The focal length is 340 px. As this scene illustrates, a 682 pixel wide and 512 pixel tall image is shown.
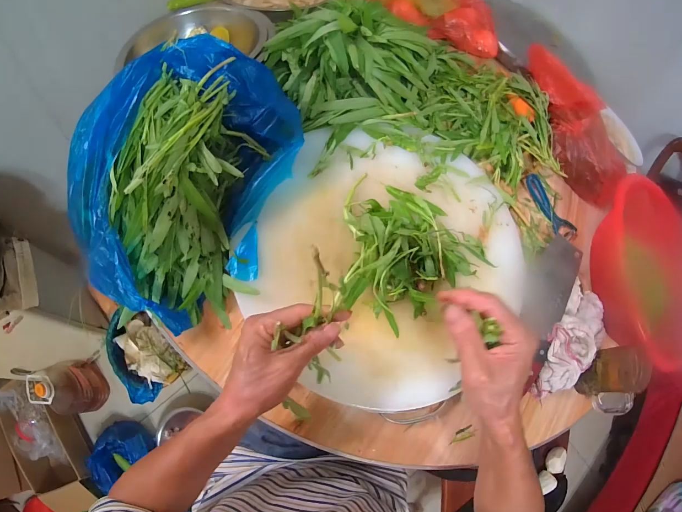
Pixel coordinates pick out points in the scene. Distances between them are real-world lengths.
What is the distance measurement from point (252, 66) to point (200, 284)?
0.289 meters

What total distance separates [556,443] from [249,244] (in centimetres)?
93.9

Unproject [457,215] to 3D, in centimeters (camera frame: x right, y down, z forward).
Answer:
(17.3, -5.9, 48.3)

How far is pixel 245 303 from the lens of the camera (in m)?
0.397

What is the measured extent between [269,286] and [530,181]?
49.1 cm

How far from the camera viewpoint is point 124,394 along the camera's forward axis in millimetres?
977

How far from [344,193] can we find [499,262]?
0.813 ft

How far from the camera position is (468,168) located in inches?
20.10

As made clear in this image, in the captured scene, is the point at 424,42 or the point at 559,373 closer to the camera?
the point at 559,373

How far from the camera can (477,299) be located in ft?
0.854

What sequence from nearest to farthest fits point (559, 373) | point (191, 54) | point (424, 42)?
point (191, 54)
point (559, 373)
point (424, 42)

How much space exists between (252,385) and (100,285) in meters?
0.221

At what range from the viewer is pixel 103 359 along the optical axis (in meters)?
0.982

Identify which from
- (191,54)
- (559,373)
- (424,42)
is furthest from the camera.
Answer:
(424,42)

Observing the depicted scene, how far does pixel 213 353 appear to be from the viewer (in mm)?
400

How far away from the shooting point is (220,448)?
0.295m

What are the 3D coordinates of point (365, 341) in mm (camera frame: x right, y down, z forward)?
(31, 105, 407)

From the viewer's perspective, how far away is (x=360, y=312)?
1.370ft

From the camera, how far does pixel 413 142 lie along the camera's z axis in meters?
0.510

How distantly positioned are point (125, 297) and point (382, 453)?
37.3 cm

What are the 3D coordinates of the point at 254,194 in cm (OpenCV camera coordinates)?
(-11.2, -7.9, 42.8)

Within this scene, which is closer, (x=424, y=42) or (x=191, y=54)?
(x=191, y=54)
